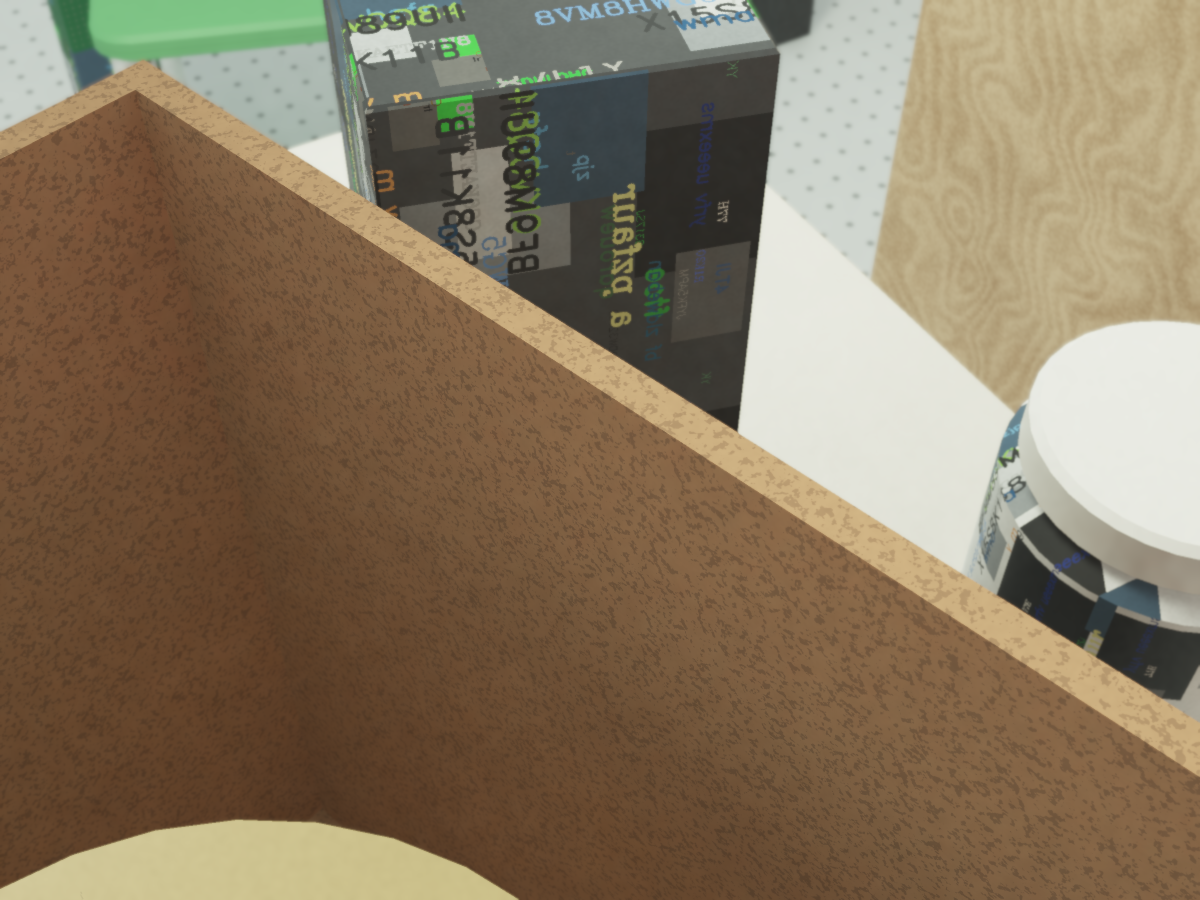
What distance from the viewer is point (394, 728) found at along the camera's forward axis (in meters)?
0.309

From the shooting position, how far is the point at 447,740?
0.291m

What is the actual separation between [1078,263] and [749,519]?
0.578 m

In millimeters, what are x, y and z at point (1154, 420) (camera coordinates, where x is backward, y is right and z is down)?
(-332, 123, -7)

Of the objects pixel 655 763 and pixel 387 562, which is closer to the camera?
pixel 655 763

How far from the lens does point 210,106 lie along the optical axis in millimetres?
222

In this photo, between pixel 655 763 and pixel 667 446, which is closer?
pixel 667 446

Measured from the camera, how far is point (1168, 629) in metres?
0.322

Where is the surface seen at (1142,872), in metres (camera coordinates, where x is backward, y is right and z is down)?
(-0.162, 0.059, 0.046)

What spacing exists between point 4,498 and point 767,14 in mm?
2193

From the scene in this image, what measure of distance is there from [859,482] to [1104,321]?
29.7 cm

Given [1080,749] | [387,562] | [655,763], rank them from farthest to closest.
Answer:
[387,562]
[655,763]
[1080,749]

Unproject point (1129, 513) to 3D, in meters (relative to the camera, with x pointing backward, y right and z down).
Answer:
(-0.314, 0.111, 0.013)

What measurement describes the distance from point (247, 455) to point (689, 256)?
0.298ft

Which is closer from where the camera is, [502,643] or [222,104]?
[502,643]

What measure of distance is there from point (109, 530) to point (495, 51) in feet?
0.359

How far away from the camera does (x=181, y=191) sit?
23.3 centimetres

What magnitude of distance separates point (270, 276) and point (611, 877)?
0.124 metres

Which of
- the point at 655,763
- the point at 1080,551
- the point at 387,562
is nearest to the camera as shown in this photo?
the point at 655,763

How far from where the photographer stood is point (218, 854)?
0.172 metres

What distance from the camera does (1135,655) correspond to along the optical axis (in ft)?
1.085

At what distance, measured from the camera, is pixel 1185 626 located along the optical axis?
0.320 meters

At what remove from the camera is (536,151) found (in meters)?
0.256
